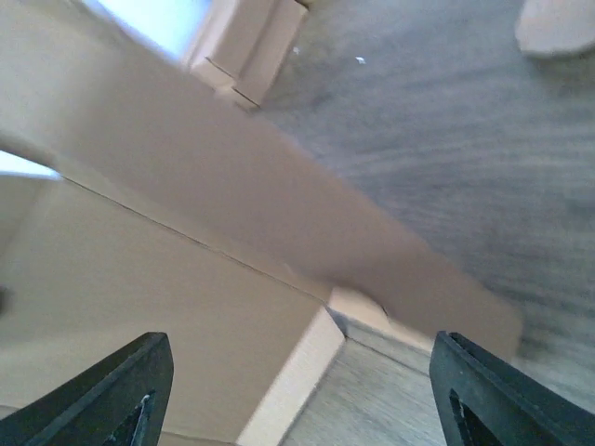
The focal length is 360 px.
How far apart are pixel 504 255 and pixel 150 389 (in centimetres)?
20.1

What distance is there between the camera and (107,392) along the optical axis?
68 millimetres

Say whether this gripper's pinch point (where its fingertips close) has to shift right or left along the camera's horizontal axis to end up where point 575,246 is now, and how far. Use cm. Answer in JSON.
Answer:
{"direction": "right", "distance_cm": 14.3}

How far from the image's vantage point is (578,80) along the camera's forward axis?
22.0 centimetres

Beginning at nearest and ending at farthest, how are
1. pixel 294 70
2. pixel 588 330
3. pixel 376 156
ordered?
1. pixel 588 330
2. pixel 376 156
3. pixel 294 70

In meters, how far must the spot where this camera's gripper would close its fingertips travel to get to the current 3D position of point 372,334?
0.17

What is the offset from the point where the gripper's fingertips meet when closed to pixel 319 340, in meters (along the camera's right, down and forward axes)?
(0.017, 0.056, 0.185)

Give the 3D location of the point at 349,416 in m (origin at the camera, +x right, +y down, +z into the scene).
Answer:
(0.036, 0.130, 0.242)

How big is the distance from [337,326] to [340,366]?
29mm

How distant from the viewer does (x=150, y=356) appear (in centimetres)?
8.6

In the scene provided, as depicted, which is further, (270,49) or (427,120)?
(270,49)

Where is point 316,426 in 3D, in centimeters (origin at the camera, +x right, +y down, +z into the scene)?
(1.5, 14.5, 25.7)

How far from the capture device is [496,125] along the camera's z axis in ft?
0.81

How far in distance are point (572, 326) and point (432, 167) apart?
0.14 meters

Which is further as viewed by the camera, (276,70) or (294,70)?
(276,70)

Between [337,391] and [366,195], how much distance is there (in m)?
0.16

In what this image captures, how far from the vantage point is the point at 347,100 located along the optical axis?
0.40 meters

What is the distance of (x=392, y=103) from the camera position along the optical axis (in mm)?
338

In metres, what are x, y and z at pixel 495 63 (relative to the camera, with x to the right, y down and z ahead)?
(0.150, -0.120, 0.271)

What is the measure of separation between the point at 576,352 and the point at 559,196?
0.276 feet

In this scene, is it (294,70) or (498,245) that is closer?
(498,245)

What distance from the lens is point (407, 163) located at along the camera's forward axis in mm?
295

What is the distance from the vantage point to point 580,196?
7.62 inches

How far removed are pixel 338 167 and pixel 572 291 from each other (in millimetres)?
223

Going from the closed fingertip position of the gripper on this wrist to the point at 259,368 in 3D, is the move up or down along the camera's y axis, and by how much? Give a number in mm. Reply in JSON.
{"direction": "down", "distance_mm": 76}

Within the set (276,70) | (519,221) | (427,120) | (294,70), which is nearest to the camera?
(519,221)

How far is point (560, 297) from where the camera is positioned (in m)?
0.18
